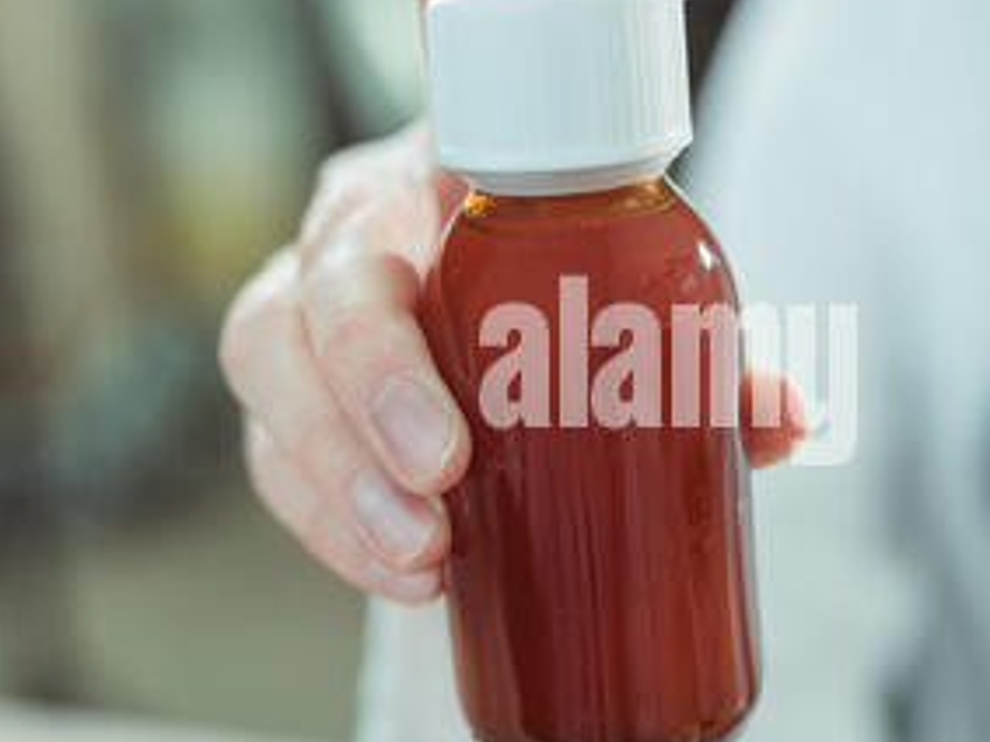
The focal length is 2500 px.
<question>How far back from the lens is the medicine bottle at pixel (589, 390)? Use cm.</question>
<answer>35.2cm.</answer>
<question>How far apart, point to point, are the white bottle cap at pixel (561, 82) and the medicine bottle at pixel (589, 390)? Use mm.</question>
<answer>43mm.</answer>
